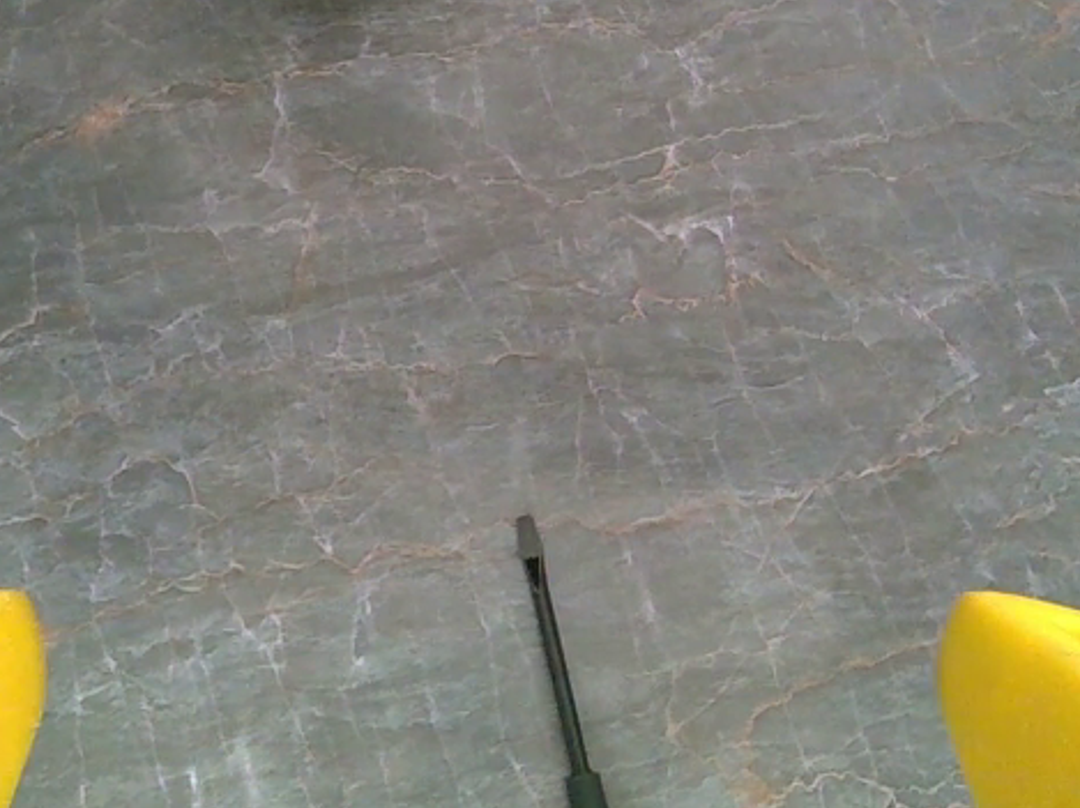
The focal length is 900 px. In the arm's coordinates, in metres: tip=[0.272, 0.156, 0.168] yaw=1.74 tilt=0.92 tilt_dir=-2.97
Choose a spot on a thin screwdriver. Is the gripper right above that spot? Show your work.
Thin screwdriver: at (551, 664)
Where the gripper would land: (495, 702)
Error right in the picture: about 0.015 m
Error up in the picture: about 0.010 m
Picture right, in the arm's axes = (cos(yaw), sin(yaw)) = (cos(1.74), sin(1.74)) = (-0.168, 0.986)
Picture up, in the arm's axes = (-sin(yaw), cos(yaw)) = (-0.986, -0.168)
Move = error right * picture right + error up * picture up = 0.015 * (-0.168, 0.986) + 0.010 * (-0.986, -0.168) = (-0.012, 0.013) m
Target = tip + move = (0.272, 0.156) + (-0.012, 0.013) = (0.260, 0.169) m
Length of the move = sqrt((-0.012)^2 + 0.013^2) = 0.018 m
Lined up (within 0.02 m)? 0.018 < 0.02, so yes
